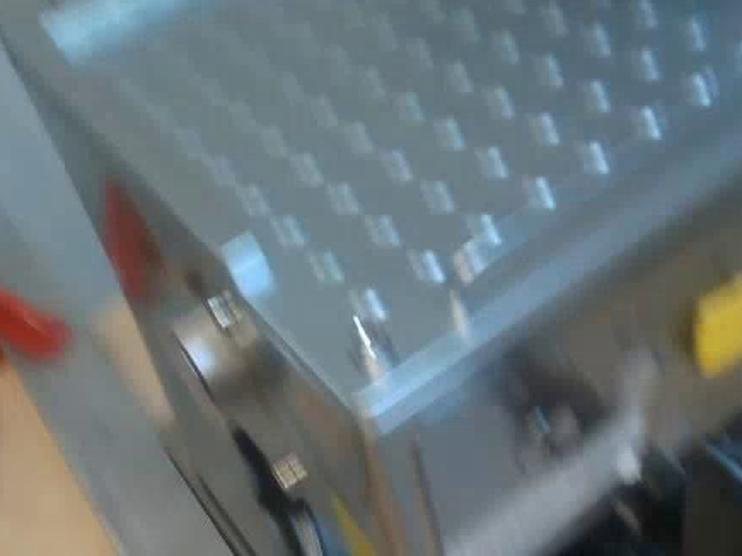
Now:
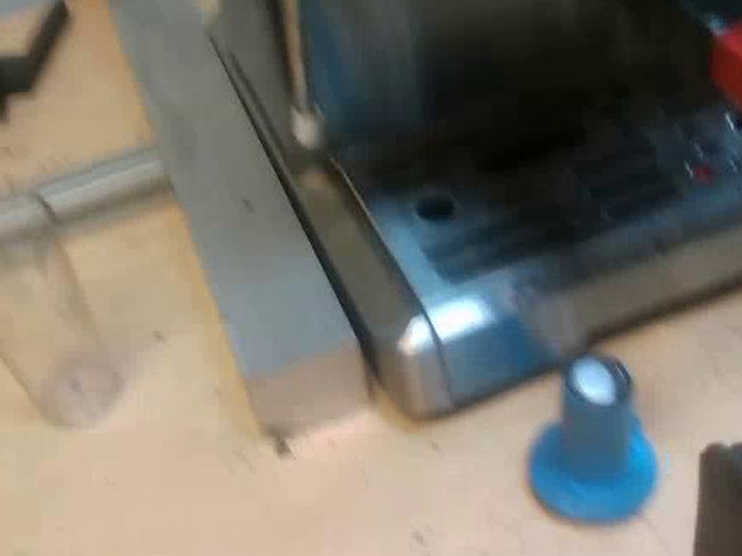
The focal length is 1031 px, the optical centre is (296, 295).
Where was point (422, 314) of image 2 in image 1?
out of view
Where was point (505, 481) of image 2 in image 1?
out of view
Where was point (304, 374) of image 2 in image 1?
out of view
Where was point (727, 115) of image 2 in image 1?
hidden
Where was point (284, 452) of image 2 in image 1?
out of view
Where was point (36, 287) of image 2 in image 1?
out of view
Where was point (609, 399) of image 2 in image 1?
out of view
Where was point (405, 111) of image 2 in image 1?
out of view
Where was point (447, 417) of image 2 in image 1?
out of view
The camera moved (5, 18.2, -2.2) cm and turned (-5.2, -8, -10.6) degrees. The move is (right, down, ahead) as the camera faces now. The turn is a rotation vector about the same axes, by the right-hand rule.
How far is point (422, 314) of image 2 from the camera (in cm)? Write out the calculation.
In image 1: out of view, so can't triangulate
Depth ≈ 43.0 cm
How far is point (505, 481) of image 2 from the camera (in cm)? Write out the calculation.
In image 1: out of view, so can't triangulate
Depth ≈ 42.9 cm
